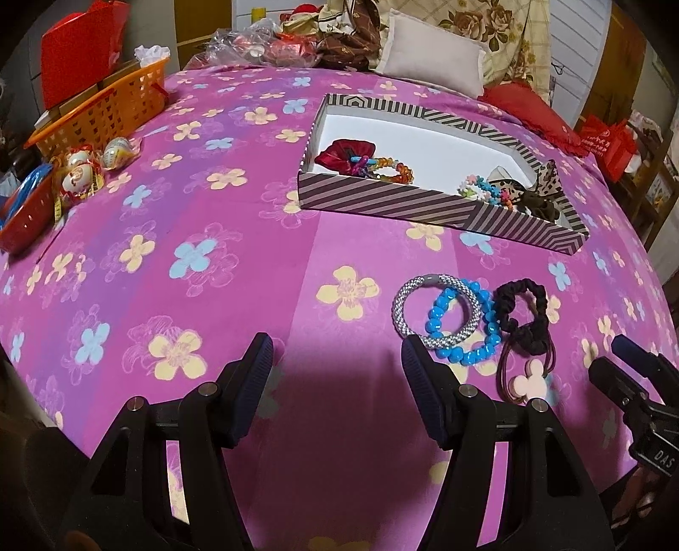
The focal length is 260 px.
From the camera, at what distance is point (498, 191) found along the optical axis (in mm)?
230

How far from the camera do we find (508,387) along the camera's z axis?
0.139 m

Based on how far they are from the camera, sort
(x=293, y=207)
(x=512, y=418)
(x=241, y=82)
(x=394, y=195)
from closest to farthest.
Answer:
(x=512, y=418), (x=394, y=195), (x=293, y=207), (x=241, y=82)

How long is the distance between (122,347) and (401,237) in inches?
8.99

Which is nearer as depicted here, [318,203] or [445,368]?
[445,368]

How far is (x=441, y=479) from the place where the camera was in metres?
0.107

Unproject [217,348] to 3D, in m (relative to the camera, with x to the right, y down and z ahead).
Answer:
(-0.071, 0.043, 0.143)

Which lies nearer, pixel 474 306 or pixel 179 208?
pixel 474 306

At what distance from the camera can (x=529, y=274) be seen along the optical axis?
0.646ft

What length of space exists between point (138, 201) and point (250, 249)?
160 millimetres

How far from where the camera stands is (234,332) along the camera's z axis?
150 millimetres

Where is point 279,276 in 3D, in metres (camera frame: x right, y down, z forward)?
(-0.038, -0.001, 0.175)

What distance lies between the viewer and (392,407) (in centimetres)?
13.2

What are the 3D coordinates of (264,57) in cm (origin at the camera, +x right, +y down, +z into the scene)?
(-24.2, -74.7, 62.8)

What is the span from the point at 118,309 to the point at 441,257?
0.257 meters

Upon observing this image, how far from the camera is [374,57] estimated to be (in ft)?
2.213

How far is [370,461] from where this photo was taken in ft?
0.374

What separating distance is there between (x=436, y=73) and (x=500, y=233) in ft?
2.671

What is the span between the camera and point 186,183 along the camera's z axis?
0.229 m

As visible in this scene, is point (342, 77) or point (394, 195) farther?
point (342, 77)

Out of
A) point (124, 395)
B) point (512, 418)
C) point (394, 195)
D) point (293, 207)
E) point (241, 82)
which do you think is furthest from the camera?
point (241, 82)

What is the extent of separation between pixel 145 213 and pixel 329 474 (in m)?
0.265

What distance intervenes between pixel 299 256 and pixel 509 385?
0.176m
